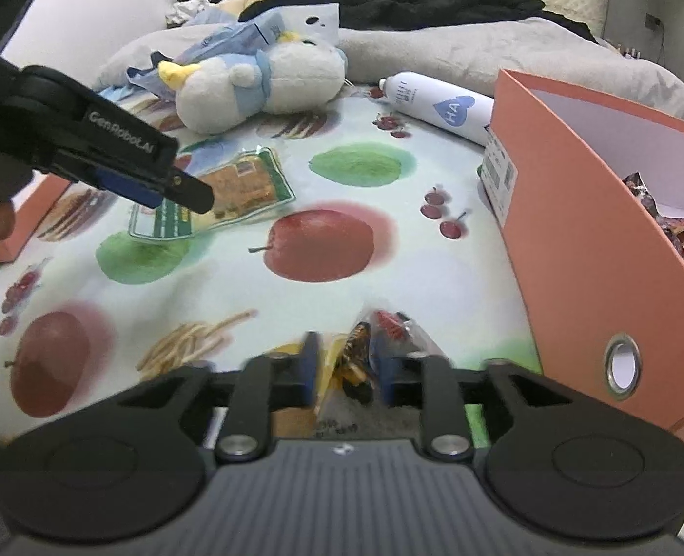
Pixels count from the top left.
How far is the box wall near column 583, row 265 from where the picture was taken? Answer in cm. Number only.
14.8
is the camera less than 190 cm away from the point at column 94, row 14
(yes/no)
Yes
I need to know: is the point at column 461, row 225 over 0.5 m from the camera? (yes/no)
No
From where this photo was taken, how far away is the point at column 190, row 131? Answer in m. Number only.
0.425
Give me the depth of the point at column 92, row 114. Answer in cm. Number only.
10.3
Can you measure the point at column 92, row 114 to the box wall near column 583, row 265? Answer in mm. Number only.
225
